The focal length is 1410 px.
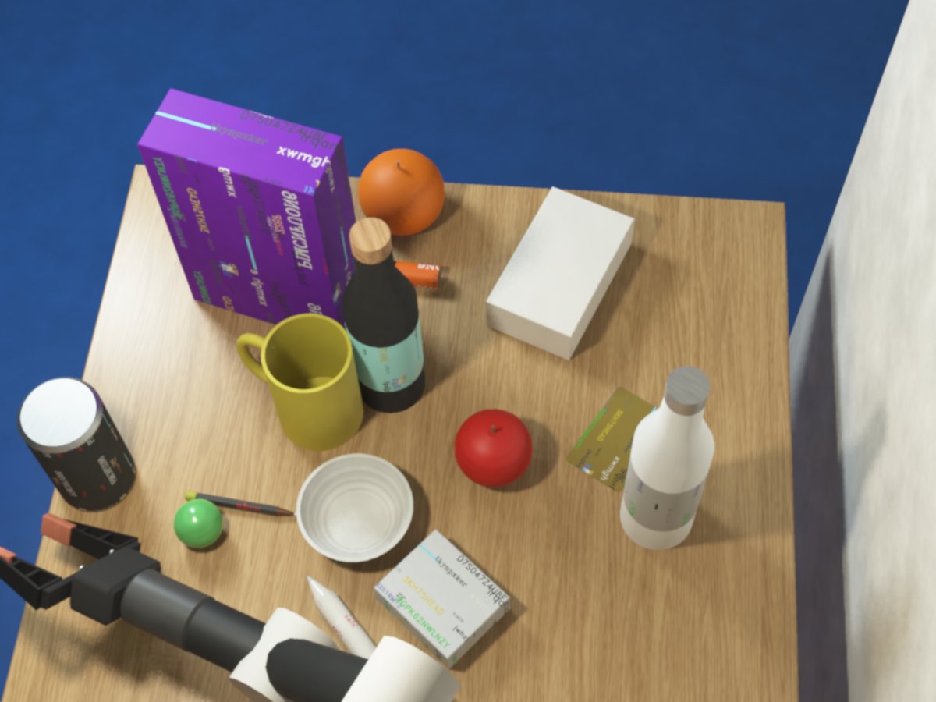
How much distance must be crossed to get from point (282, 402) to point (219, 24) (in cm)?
129.6

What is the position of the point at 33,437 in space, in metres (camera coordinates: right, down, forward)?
(-0.332, 0.067, 1.081)

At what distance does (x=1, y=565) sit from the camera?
3.362 feet

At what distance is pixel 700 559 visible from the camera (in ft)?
3.775

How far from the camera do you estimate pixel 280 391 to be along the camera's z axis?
1123 millimetres

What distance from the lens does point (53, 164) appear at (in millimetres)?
2148

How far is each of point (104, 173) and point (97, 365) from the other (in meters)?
0.956

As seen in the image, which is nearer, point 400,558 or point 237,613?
point 237,613

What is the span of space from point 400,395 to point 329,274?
0.122m

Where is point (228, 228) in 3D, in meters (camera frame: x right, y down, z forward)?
(-0.194, -0.099, 1.146)

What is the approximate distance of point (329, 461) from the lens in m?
1.166

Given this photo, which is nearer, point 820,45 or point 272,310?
point 272,310

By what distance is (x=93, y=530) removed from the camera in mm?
1095

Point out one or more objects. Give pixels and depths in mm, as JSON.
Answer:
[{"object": "box", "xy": [559, 273], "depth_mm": 1238}, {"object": "bottle", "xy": [383, 322], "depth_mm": 1095}]

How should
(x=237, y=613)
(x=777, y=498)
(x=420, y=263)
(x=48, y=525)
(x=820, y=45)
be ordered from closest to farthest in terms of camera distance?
(x=237, y=613) < (x=48, y=525) < (x=777, y=498) < (x=420, y=263) < (x=820, y=45)

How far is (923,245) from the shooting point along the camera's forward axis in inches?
39.72

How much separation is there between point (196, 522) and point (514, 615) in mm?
266

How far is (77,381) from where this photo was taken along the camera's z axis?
3.628ft
